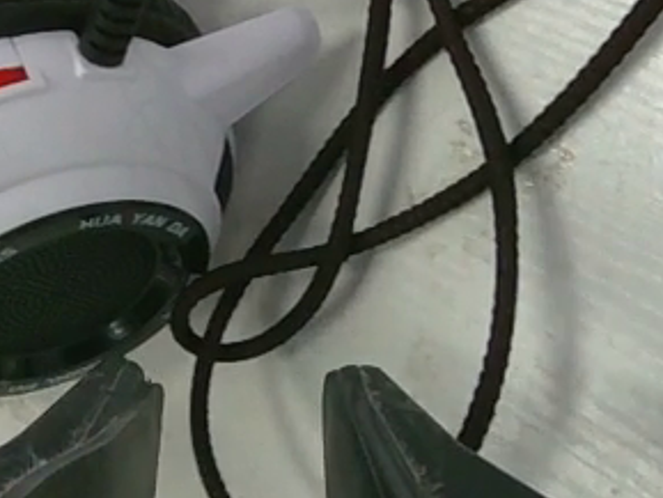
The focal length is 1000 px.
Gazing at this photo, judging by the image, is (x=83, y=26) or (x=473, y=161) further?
(x=473, y=161)

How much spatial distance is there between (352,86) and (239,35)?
0.107ft

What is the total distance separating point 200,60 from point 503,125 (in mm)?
61

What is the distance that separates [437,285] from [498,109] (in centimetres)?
3.8

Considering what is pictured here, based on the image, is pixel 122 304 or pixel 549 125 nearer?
pixel 549 125

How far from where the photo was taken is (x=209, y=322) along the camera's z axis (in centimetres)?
23.3

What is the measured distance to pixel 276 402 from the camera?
23.7 centimetres

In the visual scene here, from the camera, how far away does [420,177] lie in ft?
0.695

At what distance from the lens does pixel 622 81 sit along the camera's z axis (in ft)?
0.610

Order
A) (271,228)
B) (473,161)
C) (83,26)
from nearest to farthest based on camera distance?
(83,26) → (473,161) → (271,228)

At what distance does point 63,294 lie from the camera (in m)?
0.199

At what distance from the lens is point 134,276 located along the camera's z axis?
8.13 inches

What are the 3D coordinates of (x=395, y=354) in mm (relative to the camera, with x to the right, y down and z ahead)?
(13, 23, 217)

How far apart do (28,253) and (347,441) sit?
0.257ft

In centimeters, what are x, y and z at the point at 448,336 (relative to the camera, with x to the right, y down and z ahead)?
(2.4, 1.8, 20.9)

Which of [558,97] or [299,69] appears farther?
[299,69]

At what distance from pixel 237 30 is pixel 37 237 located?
5.9cm

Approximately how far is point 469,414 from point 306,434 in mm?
49

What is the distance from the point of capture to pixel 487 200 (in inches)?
8.01

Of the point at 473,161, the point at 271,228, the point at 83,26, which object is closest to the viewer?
the point at 83,26

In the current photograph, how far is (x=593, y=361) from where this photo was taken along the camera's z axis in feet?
0.624

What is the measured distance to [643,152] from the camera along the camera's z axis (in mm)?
184

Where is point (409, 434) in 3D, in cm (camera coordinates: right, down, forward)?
(0.8, 2.0, 10.9)
